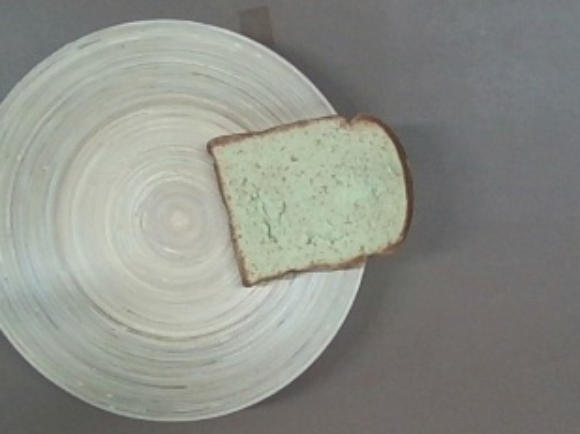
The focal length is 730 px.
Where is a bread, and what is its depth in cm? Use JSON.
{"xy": [316, 188], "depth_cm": 52.6}
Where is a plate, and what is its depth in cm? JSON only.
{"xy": [98, 232], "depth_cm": 57.0}
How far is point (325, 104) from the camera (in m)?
0.53
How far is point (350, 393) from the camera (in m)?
0.60
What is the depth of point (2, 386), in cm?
59.7
